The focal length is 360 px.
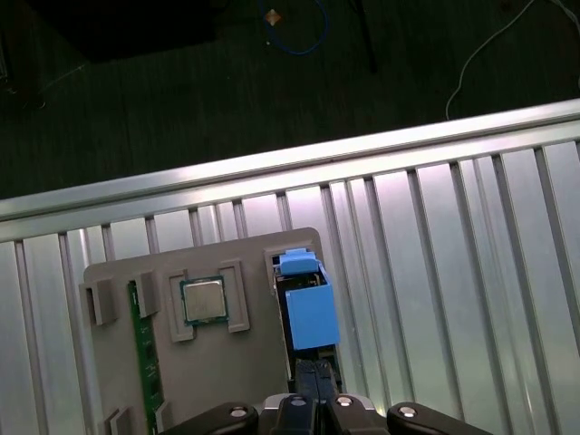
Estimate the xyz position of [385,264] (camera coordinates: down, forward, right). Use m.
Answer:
(0.038, 0.317, 0.084)

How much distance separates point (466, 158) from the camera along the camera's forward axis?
0.323 meters

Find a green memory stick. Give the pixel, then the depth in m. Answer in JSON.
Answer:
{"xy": [146, 348], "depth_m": 0.286}

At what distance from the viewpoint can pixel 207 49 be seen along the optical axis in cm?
113.6

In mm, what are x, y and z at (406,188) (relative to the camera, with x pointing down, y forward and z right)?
(-30, 320, 104)

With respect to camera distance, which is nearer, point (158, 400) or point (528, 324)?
point (158, 400)

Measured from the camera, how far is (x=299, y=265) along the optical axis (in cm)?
15.1

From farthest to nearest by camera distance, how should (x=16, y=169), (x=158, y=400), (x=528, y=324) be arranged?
(x=16, y=169) → (x=528, y=324) → (x=158, y=400)

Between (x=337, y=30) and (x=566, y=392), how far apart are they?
3.726ft

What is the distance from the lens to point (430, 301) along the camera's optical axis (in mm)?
313

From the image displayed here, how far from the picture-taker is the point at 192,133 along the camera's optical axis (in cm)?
111.6

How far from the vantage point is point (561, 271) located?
1.034 feet

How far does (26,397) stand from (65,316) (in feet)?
0.245

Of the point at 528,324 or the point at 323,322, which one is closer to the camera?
the point at 323,322

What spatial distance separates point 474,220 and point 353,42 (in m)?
1.005

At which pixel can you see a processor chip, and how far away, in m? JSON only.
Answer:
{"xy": [204, 302], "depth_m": 0.291}

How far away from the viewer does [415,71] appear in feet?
3.728

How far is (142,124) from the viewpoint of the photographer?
111.8cm

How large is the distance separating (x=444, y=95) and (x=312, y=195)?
1.013 meters
